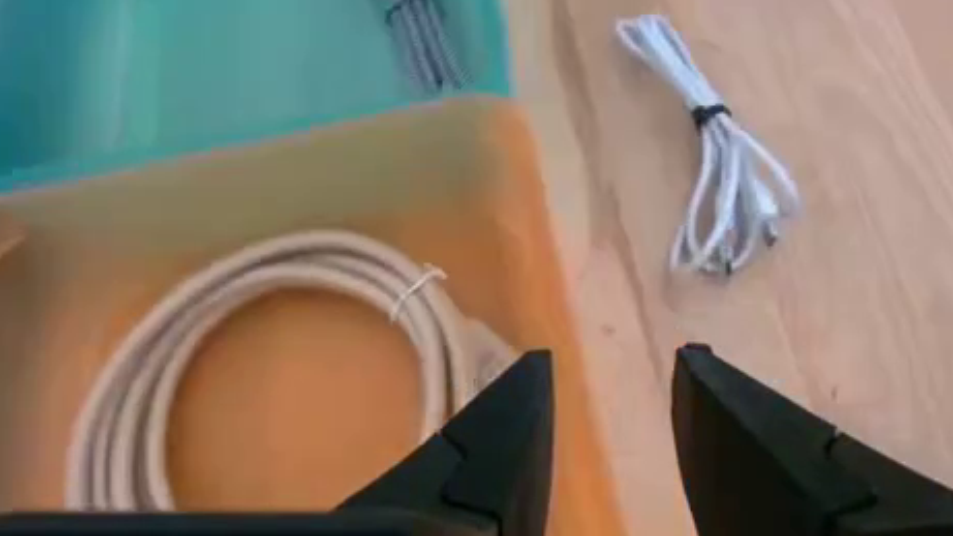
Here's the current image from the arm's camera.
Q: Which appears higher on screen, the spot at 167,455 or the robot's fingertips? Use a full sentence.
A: The robot's fingertips are higher in the image.
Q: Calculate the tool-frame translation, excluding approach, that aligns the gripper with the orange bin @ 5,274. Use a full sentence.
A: To center the orange bin @ 5,274 on the tool axis, the gripper moves 20.2 cm left and 3.2 cm down.
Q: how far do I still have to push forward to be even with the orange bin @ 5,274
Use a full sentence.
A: Moving straight along its axis, the tool tip reaches the level of the orange bin @ 5,274 after 12.1 cm.
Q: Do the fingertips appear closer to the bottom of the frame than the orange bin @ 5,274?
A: Yes.
